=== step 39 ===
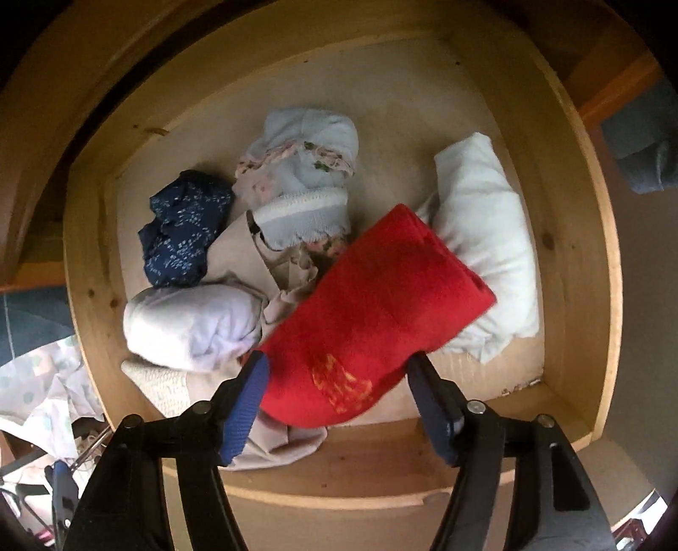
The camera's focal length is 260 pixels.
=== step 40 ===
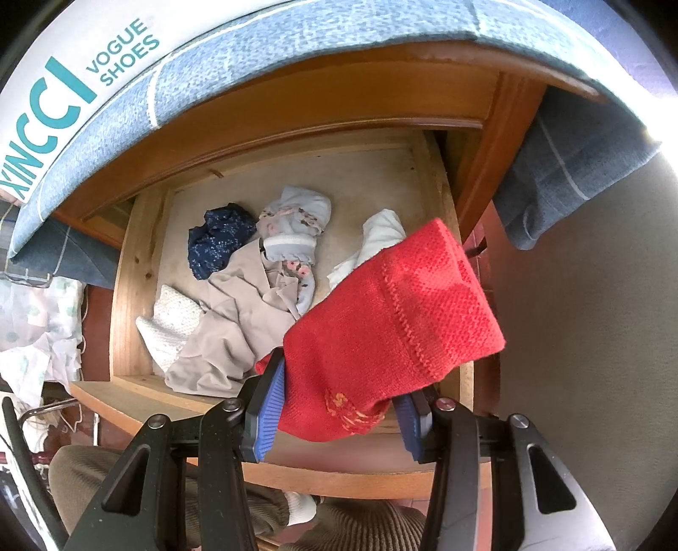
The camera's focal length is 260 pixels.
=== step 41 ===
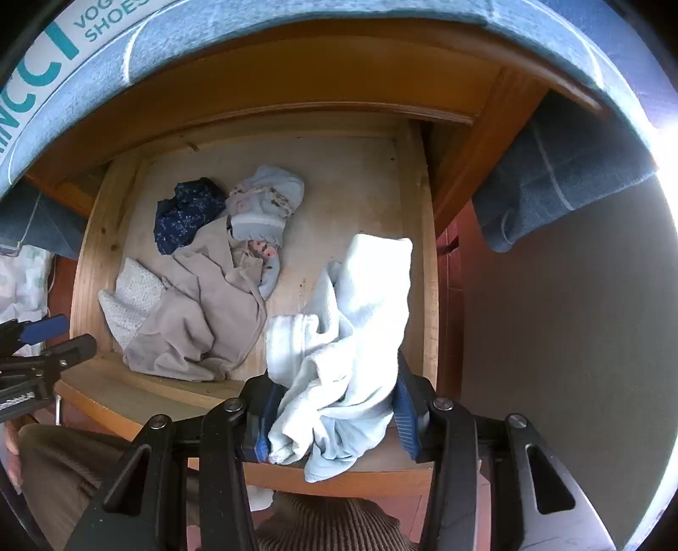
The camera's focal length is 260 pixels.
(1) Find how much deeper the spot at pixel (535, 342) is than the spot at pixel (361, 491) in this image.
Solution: 11.3 centimetres
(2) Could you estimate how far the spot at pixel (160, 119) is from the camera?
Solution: 11.4 centimetres
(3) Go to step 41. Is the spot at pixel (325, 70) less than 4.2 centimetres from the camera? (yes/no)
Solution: no
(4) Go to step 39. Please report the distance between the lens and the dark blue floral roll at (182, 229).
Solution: 16.4 centimetres
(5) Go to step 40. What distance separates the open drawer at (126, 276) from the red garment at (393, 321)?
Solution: 33.7 centimetres
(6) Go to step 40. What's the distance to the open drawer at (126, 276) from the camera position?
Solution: 25.2 centimetres
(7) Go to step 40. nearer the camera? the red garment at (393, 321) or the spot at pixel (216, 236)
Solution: the red garment at (393, 321)
